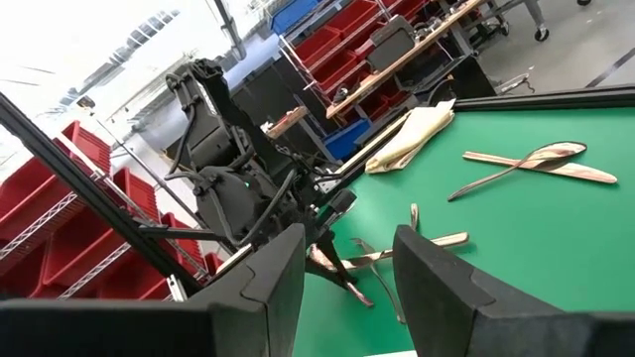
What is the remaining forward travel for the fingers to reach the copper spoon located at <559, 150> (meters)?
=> 0.254 meters.
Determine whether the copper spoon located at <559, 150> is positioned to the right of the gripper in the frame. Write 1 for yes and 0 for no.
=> 1
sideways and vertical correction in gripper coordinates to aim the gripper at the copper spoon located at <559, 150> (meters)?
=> 0.261 meters right, 0.039 meters down.
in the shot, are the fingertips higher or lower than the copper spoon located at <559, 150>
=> Lower.
